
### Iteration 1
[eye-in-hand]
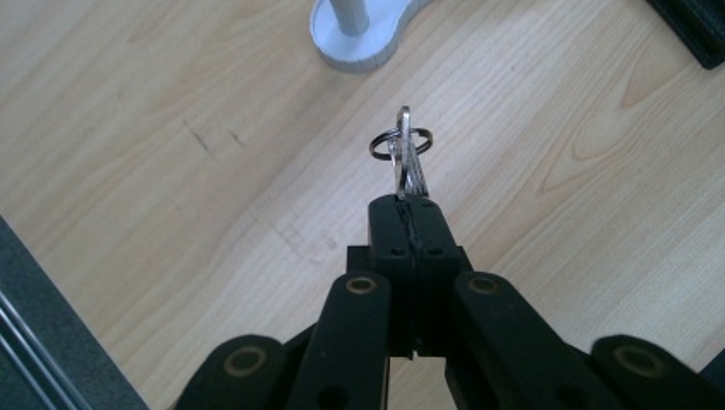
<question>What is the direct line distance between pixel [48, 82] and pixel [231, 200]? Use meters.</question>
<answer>about 0.178 m</answer>

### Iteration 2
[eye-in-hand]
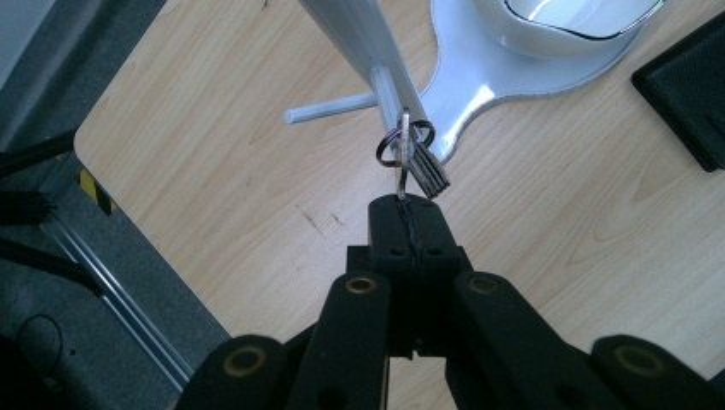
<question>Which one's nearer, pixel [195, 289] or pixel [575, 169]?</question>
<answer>pixel [575, 169]</answer>
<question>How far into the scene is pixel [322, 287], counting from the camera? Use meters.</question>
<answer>about 0.350 m</answer>
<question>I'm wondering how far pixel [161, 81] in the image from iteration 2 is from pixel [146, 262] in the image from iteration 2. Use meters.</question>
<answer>about 0.909 m</answer>

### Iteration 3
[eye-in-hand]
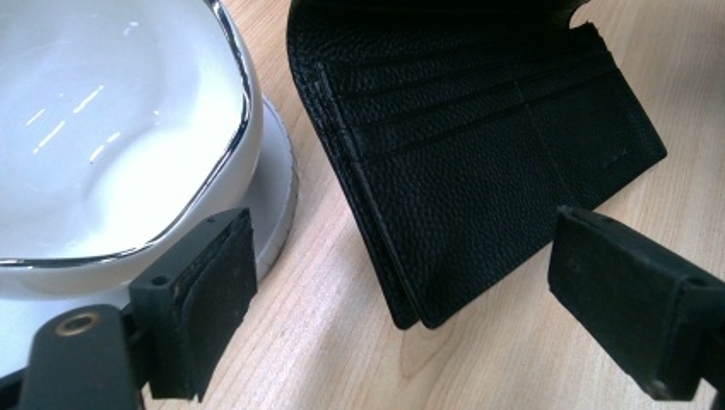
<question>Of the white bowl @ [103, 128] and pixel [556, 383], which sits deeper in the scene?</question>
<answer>the white bowl @ [103, 128]</answer>
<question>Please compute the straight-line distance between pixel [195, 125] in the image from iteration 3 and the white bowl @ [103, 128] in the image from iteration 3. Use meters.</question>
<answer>about 0.047 m</answer>
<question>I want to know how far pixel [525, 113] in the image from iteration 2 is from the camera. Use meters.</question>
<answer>about 0.306 m</answer>

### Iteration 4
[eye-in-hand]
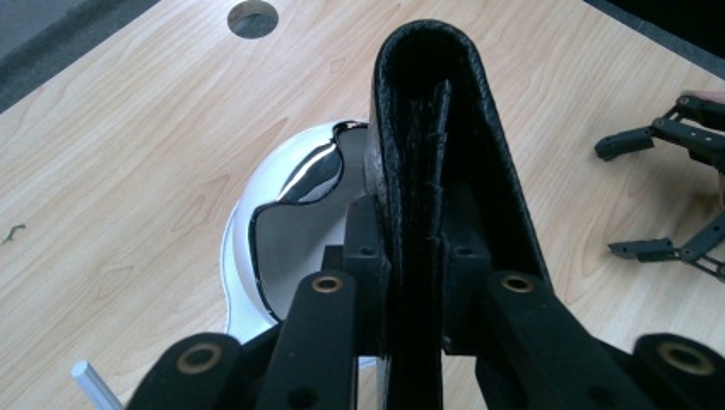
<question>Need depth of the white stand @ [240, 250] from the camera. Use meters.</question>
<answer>about 0.186 m</answer>
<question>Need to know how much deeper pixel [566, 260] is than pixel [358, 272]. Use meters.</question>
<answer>about 0.215 m</answer>
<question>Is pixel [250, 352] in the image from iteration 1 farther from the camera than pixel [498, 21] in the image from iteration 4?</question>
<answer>no</answer>
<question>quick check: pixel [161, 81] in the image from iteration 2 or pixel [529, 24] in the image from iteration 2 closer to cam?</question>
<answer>pixel [529, 24] in the image from iteration 2</answer>
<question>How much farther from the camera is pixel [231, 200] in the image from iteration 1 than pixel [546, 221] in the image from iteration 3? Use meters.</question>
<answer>0.088 m</answer>
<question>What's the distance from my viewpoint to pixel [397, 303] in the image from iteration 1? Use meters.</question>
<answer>about 0.081 m</answer>
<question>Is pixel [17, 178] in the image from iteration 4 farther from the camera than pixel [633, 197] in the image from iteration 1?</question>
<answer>yes</answer>
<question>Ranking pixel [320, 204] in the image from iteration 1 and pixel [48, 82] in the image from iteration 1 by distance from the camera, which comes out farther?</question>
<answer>pixel [48, 82] in the image from iteration 1</answer>
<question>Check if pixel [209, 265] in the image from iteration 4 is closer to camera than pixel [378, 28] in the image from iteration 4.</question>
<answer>yes</answer>
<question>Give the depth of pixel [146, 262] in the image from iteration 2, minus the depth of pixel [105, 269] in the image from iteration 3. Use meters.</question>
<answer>1.010 m</answer>
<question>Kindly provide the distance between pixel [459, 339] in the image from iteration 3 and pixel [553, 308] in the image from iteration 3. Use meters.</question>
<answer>about 0.048 m</answer>
